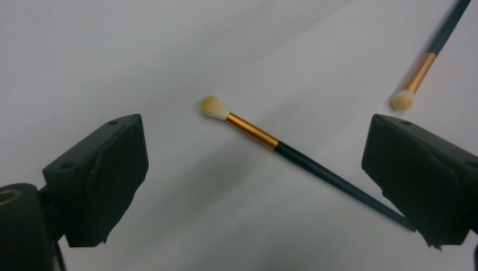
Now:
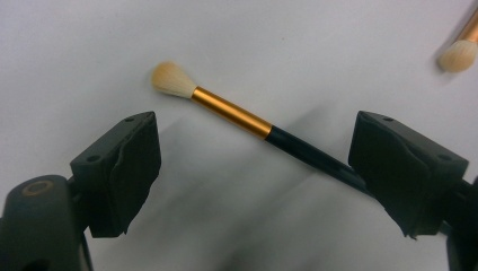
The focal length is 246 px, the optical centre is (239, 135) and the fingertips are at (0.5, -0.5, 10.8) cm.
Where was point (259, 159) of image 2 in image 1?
[265, 165]
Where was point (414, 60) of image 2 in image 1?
[375, 101]
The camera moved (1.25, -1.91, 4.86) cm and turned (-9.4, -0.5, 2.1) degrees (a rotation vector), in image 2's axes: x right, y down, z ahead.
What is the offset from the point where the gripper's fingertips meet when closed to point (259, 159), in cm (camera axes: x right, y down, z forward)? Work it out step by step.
Same point in image 1: (265, 165)
Lens distortion: small
Corrected for the turn = (265, 165) rotated by (9.4, 0.5, -2.1) degrees = (267, 123)
Disparity in y = 123 − 159 = -36 px
Pixels from centre = 123 − 135 = -12 px
Depth = (focal length × move down − pixels from centre × move ahead) ÷ disparity = (246 × (-1.91) − (-12) × 4.86) ÷ (-36) = (-469.86 − (-58.32)) ÷ (-36) = -411.54 ÷ (-36) = 11.4 cm
Right of the camera = (x − centre x) × depth ÷ focal length = (259 − 239) × 11.4 ÷ 246 = 0.9 cm
Down from the camera = (y − centre y) × depth ÷ focal length = (159 − 135) × 11.4 ÷ 246 = 1.1 cm
Offset = (right, down, depth) − fingertips = (0.9, 1.1, 11.4) − (0.5, -0.5, 10.8) = (0.4, 1.6, 0.6) cm
Would the fingertips close on that exact spot? maybe
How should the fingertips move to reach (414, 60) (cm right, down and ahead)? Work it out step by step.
Same point in image 1: (375, 101)
Lens distortion: small
Corrected for the turn = (375, 101) rotated by (9.4, 0.5, -2.1) degrees = (381, 53)
Disparity in x = 381 − 414 = -33 px
Pixels from centre = 381 − 239 = 142 px
Depth = (focal length × move right − pixels from centre × move ahead) ÷ disparity = (246 × 1.25 − 142 × 4.86) ÷ (-33) = (307.5 − 690.12) ÷ (-33) = -382.62 ÷ (-33) = 11.6 cm
Right of the camera ≈ 8.4 cm
Down from the camera ≈ -3.6 cm
Offset = (right, down, depth) − fingertips = (8.4, -3.6, 11.6) − (0.5, -0.5, 10.8) = (7.9, -3.1, 0.8) cm
Would the fingertips close on that exact spot? no
